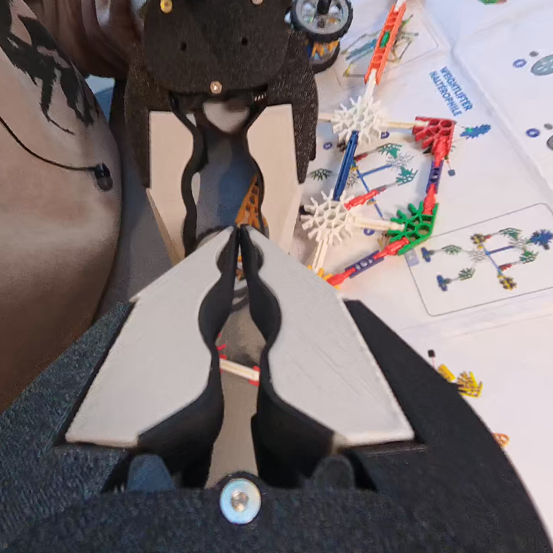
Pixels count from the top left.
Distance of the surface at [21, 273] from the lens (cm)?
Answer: approximately 22.5 centimetres
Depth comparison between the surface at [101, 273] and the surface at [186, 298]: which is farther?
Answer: the surface at [101, 273]
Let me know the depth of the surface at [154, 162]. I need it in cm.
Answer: approximately 19.1 centimetres
